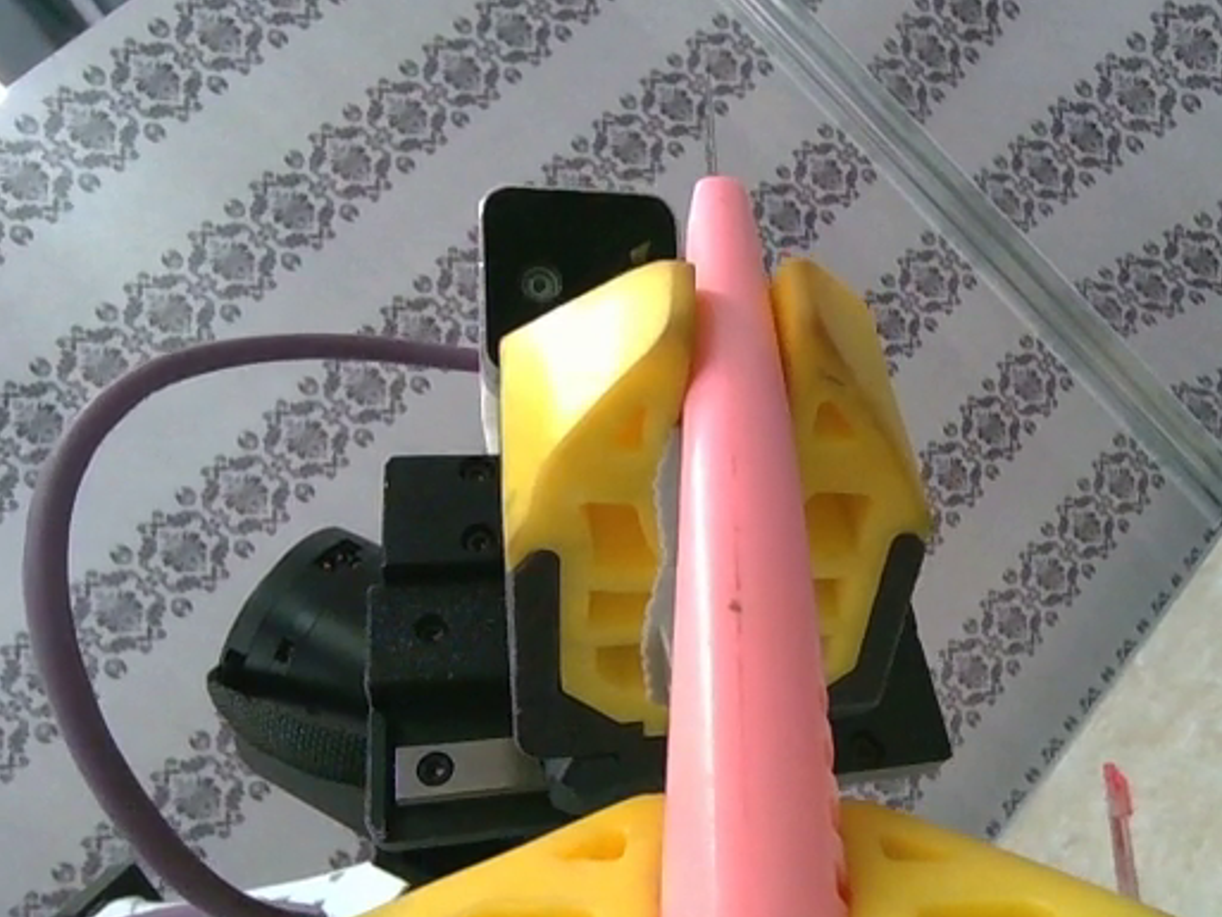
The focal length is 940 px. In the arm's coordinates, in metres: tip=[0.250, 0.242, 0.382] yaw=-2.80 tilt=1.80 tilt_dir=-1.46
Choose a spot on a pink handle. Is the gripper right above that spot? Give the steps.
Pink handle: at (749, 703)
Going straight down, the gripper lands: below the picture
Error right in the picture ≈ 0.014 m
Error up in the picture ≈ -0.015 m, ignoring height (the point only appears above the landing spot because of the viewpoint)
Picture right, in the arm's axes = (cos(yaw), sin(yaw)) = (cos(-2.80), sin(-2.80)) = (-0.942, -0.335)
Picture up, in the arm's axes = (-sin(yaw), cos(yaw)) = (0.335, -0.942)
Move = error right × picture right + error up × picture up = 0.014 × (-0.942, -0.335) + (-0.015) × (0.335, -0.942) = (-0.018, 0.009) m
Target = tip + move = (0.250, 0.242) + (-0.018, 0.009) = (0.232, 0.251) m
Distance to move = √((-0.018)² + 0.009²) = 0.02012 m
Lined up (within 0.02 m)? 0.02012 ≥ 0.02, so no
